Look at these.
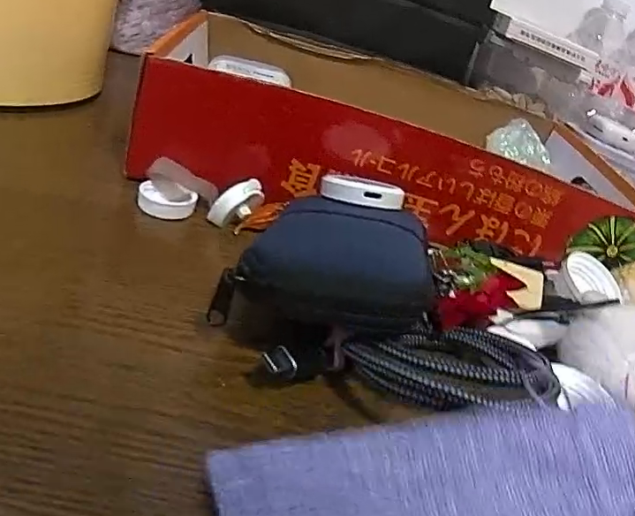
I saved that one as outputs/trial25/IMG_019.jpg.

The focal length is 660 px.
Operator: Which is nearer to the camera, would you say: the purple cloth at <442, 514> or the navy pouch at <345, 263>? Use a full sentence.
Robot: Comparing the purple cloth at <442, 514> and the navy pouch at <345, 263>, the smaller distance from the camera belongs to the purple cloth.
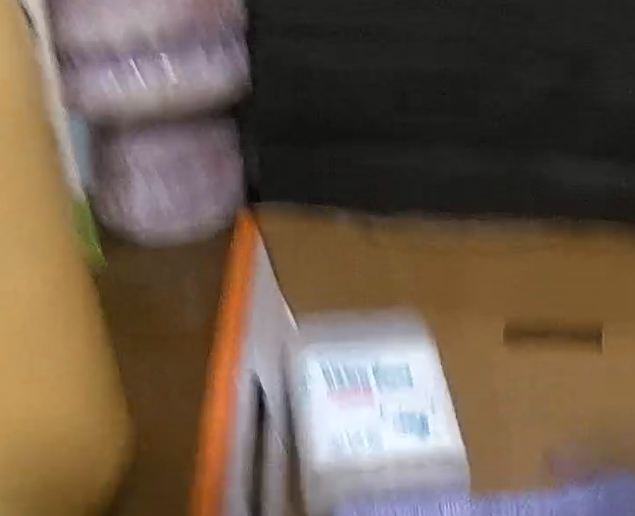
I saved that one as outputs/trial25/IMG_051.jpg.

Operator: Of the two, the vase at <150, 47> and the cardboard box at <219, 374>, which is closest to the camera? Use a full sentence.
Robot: Of the cardboard box at <219, 374> and the vase at <150, 47>, the one nearer the lens is the cardboard box.
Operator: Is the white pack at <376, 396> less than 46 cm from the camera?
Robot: yes
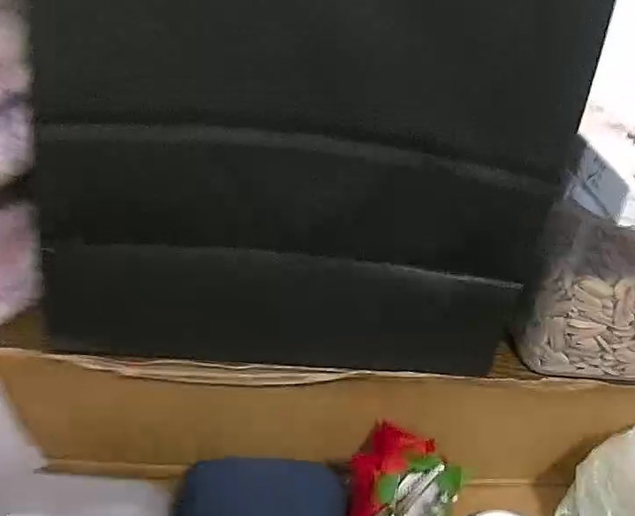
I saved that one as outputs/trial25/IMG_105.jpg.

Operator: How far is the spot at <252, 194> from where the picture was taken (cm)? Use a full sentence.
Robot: The distance between the lens and the spot at <252, 194> is 30.7 cm.
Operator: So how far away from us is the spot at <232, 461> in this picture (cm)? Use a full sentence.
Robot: Along the camera's viewing axis, the spot at <232, 461> is 25.4 cm out.
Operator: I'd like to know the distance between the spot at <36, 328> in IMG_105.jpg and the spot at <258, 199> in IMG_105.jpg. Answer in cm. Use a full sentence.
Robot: The distance separating the spot at <36, 328> in IMG_105.jpg and the spot at <258, 199> in IMG_105.jpg is roughly 14.9 cm.
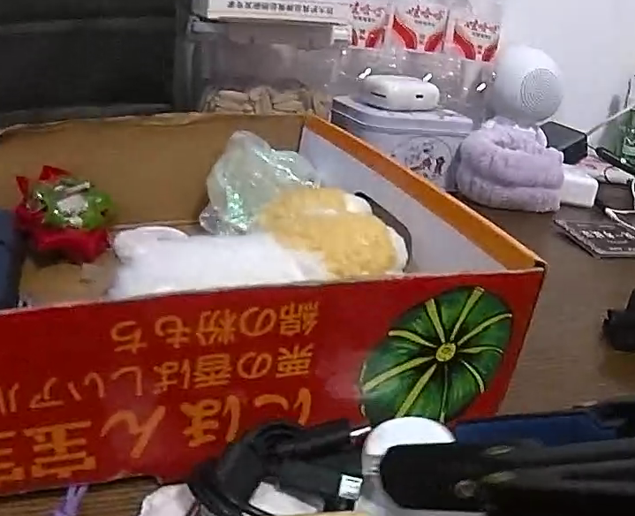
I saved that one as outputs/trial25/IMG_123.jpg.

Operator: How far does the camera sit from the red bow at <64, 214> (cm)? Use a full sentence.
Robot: The red bow at <64, 214> has a depth from the camera of 31.8 cm.
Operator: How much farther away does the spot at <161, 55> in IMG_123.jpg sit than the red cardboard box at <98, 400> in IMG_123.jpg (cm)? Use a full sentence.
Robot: Taking the red cardboard box at <98, 400> in IMG_123.jpg as the reference, the spot at <161, 55> in IMG_123.jpg is farther away by 26.0 cm.
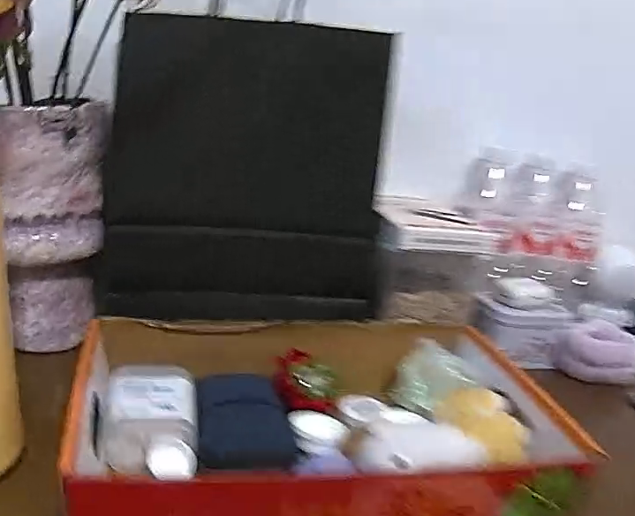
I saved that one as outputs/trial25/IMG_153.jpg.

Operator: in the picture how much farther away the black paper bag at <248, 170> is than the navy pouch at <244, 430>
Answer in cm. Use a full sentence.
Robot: The difference in camera distance, the black paper bag at <248, 170> minus the navy pouch at <244, 430>, is 15.8 cm.
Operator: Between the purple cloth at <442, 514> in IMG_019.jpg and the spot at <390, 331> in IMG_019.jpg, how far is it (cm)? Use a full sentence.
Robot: The distance of the spot at <390, 331> in IMG_019.jpg from the purple cloth at <442, 514> in IMG_019.jpg is about 7.7 cm.
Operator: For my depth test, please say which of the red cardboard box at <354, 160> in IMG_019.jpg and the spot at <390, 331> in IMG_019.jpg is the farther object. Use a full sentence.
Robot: For the red cardboard box at <354, 160> in IMG_019.jpg versus the spot at <390, 331> in IMG_019.jpg, the deeper object is the red cardboard box at <354, 160> in IMG_019.jpg.
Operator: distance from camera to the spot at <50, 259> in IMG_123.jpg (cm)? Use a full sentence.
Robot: The estimated depth of the spot at <50, 259> in IMG_123.jpg from the camera is 33.2 cm.
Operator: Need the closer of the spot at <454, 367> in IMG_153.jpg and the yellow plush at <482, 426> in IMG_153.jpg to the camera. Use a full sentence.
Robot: Of the spot at <454, 367> in IMG_153.jpg and the yellow plush at <482, 426> in IMG_153.jpg, nearest the camera position is the yellow plush at <482, 426> in IMG_153.jpg.
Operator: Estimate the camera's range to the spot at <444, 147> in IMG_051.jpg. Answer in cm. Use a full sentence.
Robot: The depth of the spot at <444, 147> in IMG_051.jpg is 38.6 cm.
